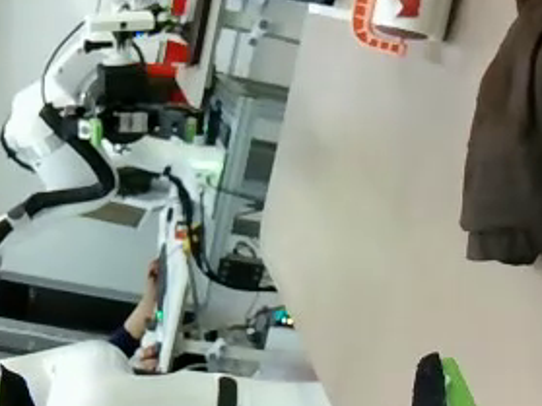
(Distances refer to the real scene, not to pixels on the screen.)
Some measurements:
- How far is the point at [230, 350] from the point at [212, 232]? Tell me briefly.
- Roughly 0.43 metres.
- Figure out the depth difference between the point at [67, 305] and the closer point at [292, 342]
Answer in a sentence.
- The point at [67, 305] is farther by 3.41 metres.
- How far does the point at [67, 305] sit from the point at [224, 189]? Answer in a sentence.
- It comes to 4.05 metres.
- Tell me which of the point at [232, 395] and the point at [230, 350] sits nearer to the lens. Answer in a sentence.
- The nearer one is the point at [232, 395].
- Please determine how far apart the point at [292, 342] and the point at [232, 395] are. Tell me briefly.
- Roughly 1.61 metres in a straight line.
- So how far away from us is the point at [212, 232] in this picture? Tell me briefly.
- 2.28 metres or so.
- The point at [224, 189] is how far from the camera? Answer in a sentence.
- I'd estimate 2.23 metres.
